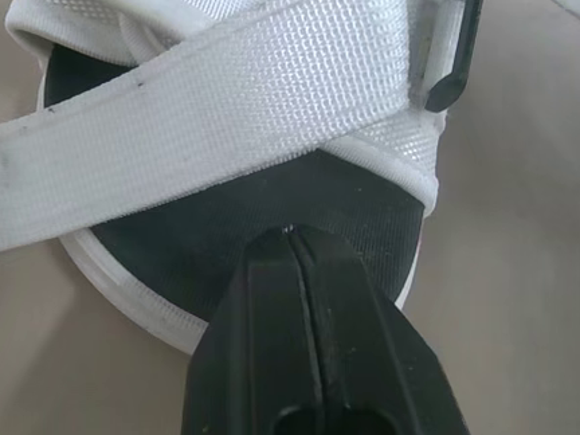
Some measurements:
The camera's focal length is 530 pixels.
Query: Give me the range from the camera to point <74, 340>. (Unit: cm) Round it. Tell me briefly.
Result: I'd say 10 cm.
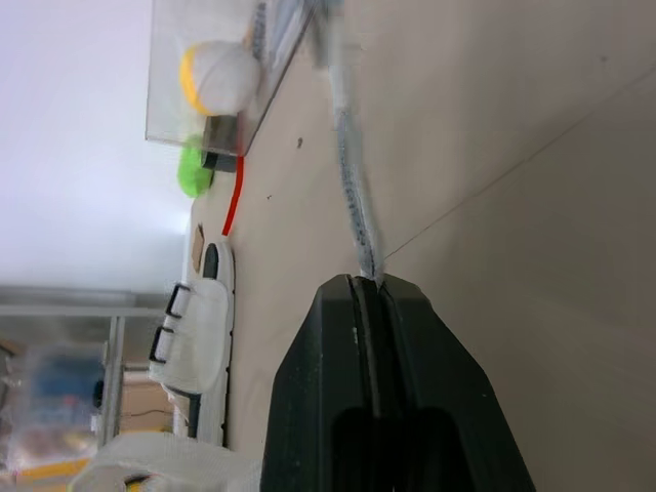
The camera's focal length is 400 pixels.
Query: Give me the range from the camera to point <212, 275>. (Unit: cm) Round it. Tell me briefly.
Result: I'd say 42 cm.
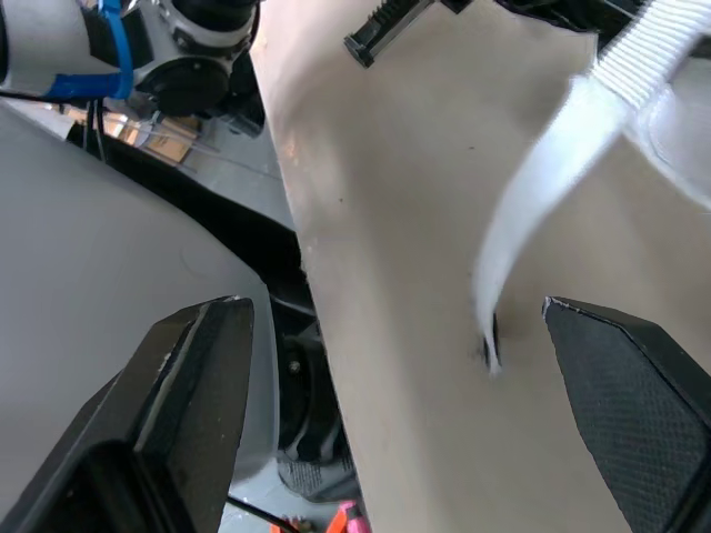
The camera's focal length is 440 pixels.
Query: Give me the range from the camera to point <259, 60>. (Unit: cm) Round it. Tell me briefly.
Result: I'd say 42 cm.
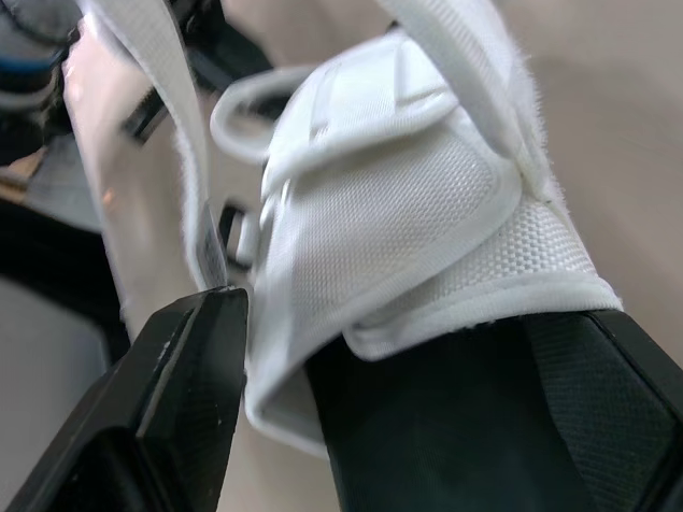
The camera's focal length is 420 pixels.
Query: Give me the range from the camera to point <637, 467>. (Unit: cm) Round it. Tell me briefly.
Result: I'd say 6 cm.
